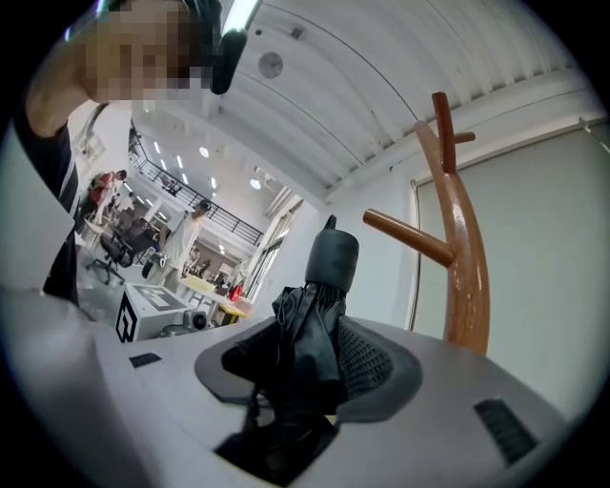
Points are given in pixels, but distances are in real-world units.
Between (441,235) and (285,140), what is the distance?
1935 mm

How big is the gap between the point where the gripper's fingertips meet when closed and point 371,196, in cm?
145.8

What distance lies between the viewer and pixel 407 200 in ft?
3.157

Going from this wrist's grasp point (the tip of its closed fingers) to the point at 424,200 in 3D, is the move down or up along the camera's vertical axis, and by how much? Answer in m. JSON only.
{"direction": "up", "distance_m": 0.424}

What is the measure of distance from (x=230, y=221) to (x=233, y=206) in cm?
72.1

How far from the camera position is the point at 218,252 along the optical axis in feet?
17.972

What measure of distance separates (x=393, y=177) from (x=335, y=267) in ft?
4.807

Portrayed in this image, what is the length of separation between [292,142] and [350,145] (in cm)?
73.3

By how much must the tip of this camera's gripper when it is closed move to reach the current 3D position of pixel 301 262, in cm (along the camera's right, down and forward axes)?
(-6.2, 17.1, 174.7)

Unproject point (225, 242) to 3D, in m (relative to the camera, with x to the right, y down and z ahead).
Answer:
(-3.471, -0.117, 5.664)

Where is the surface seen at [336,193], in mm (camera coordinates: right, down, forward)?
(394, -690, 1816)

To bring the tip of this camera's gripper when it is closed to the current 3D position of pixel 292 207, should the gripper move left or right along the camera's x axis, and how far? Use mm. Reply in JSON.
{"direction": "left", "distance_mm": 617}

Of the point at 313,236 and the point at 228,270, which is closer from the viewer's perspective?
the point at 313,236

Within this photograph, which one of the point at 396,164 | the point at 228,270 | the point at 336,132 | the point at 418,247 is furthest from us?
the point at 228,270

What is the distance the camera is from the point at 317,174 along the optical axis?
1931 millimetres

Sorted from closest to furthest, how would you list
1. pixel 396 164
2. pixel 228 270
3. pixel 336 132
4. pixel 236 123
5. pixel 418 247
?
pixel 418 247, pixel 396 164, pixel 336 132, pixel 236 123, pixel 228 270

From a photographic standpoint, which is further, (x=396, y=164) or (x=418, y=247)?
(x=396, y=164)

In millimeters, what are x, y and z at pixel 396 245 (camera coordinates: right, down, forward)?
(564, 1, 820)

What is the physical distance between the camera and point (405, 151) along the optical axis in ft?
3.340

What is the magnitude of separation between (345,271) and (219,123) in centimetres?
233.5

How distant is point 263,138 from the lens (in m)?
1.635

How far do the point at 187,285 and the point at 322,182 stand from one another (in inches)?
85.80

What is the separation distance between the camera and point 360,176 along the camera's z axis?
4.841 ft

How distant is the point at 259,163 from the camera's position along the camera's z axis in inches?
67.75

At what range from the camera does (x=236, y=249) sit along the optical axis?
588.3 centimetres

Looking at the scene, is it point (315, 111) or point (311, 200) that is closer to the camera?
point (315, 111)

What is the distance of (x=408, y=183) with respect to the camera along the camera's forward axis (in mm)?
1080
